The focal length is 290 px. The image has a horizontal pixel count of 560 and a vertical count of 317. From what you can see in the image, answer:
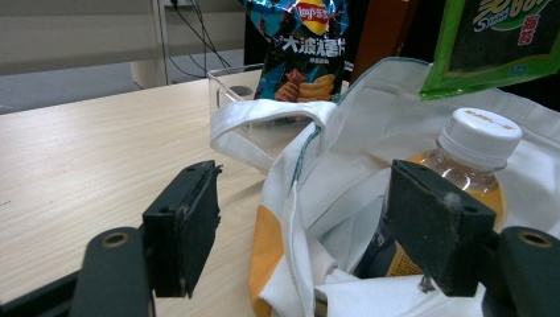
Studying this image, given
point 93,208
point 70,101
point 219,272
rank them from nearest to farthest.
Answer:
point 219,272 → point 93,208 → point 70,101

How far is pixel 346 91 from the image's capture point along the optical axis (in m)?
0.20

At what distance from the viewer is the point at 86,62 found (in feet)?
4.61

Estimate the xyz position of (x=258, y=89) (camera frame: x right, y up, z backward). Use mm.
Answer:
(-32, 102, -421)

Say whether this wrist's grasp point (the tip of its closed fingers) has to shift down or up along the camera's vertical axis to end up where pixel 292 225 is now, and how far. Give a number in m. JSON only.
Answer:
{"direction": "down", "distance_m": 0.026}

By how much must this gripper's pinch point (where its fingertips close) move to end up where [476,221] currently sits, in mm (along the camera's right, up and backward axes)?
(30, -5, 56)

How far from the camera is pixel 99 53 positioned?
1.42 metres

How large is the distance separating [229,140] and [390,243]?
0.551ft

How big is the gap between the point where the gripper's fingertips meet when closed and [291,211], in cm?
3.6

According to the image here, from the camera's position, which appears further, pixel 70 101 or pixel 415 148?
pixel 70 101

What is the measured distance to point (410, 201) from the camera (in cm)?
7.7

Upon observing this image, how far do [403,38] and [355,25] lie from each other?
7.6cm

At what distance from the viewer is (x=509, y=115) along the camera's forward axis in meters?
0.30

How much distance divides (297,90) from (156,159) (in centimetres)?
20.6

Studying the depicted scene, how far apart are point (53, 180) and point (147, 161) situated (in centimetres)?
9.4

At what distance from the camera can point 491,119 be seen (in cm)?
13.7

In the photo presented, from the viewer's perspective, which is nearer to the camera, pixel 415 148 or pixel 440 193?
pixel 440 193

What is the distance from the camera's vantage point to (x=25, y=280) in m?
0.22

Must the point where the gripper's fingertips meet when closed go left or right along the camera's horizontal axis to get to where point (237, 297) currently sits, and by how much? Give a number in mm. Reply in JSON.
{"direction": "left", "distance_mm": 44}

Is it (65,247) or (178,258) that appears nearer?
(178,258)

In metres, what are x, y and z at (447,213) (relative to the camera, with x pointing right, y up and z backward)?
(0.036, -0.012, -0.062)

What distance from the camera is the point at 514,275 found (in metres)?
0.05

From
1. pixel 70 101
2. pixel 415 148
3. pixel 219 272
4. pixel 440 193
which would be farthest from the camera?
pixel 70 101

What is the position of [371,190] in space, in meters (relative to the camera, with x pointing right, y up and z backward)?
(0.103, -0.036, -0.321)

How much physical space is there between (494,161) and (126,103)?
492 millimetres

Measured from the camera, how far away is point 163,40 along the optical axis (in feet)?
5.17

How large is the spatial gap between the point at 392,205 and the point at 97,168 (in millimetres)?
344
